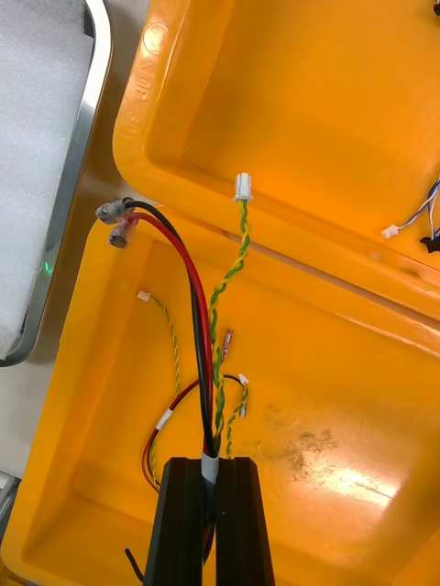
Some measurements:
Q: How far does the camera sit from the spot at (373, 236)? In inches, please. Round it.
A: Close to 9 inches.
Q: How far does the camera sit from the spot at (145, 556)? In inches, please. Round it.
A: Close to 12 inches.
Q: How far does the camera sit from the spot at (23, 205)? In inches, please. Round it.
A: Close to 10 inches.
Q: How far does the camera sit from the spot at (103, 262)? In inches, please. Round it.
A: Close to 7 inches.
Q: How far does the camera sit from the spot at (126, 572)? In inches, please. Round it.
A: Close to 11 inches.
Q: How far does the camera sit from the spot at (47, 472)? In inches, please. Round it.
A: Close to 9 inches.
